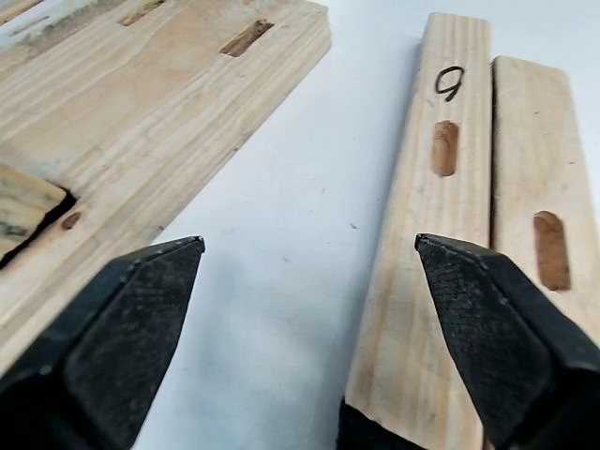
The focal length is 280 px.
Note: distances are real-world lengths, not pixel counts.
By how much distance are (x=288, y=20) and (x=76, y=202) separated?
167 mm

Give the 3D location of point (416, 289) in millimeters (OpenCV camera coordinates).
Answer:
(42, 20, 106)

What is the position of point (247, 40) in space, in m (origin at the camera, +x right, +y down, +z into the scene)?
(-0.035, -0.121, 0.176)

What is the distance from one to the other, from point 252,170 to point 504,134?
0.132m

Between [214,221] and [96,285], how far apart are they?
8.6cm

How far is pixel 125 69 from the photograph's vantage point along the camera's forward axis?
16.5 centimetres

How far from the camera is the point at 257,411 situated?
4.08 inches

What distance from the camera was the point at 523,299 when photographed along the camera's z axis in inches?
2.24

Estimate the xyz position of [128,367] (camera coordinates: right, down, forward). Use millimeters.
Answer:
(-37, 28, 61)

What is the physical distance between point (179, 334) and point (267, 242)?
6.4cm

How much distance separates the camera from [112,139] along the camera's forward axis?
14.0 centimetres

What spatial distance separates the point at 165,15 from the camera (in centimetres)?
19.1

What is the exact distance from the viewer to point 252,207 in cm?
14.8

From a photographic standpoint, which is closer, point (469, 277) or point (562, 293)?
point (469, 277)

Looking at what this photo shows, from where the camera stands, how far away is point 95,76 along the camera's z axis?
163 millimetres

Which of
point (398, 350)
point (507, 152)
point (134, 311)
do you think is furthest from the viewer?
point (507, 152)

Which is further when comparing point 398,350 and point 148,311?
point 398,350

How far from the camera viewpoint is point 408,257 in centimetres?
11.2

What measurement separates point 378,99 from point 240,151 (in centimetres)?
9.6

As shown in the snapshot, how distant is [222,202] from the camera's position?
0.494 feet

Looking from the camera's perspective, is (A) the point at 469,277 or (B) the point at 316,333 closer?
(A) the point at 469,277

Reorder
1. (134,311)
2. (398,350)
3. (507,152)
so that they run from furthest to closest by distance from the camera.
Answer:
(507,152), (398,350), (134,311)

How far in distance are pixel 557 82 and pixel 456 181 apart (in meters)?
0.104
